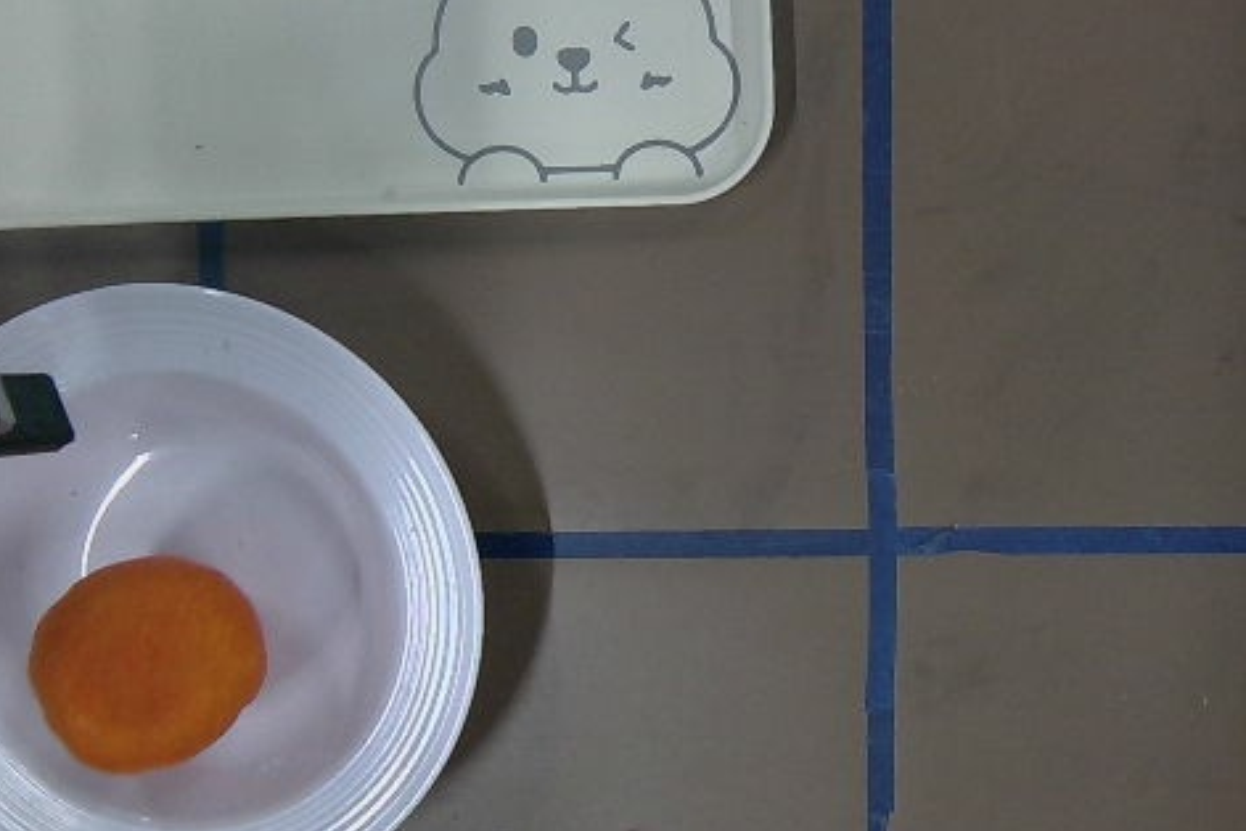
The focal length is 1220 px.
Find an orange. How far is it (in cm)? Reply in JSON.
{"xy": [149, 649], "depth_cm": 41.2}
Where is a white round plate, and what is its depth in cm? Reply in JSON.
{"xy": [239, 445], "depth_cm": 44.2}
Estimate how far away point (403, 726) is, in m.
0.438
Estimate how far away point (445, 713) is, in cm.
43.5
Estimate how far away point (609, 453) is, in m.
0.448
